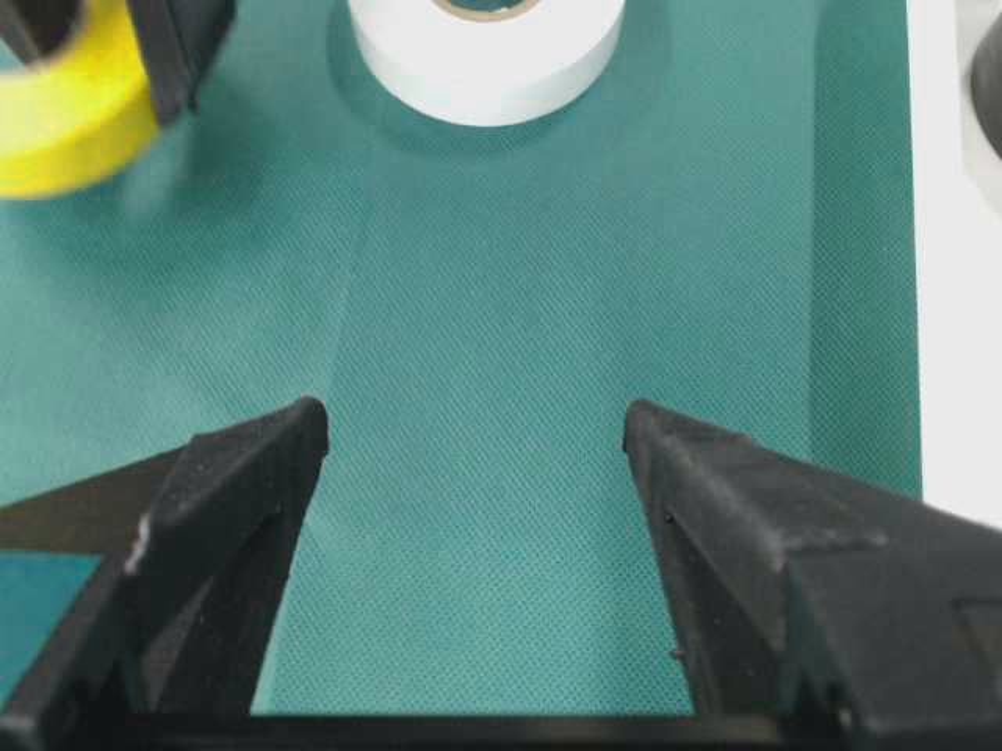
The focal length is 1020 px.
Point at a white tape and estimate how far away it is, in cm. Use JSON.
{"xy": [484, 55], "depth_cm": 26.1}
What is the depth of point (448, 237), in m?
0.267
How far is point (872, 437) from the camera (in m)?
0.248
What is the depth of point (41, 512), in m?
0.098
